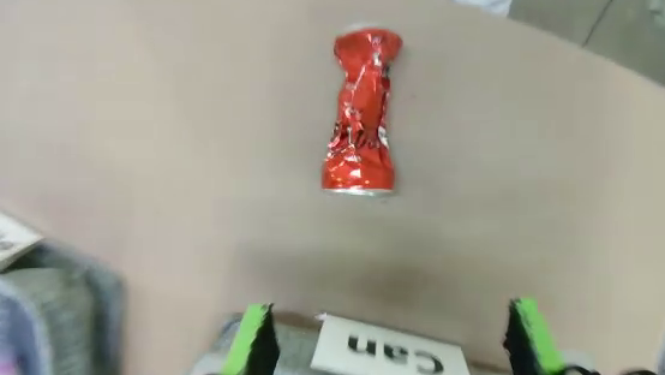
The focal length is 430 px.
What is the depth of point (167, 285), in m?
0.316
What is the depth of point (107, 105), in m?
0.321
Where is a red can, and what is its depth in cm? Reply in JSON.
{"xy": [361, 111], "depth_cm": 29.3}
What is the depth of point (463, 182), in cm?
33.9
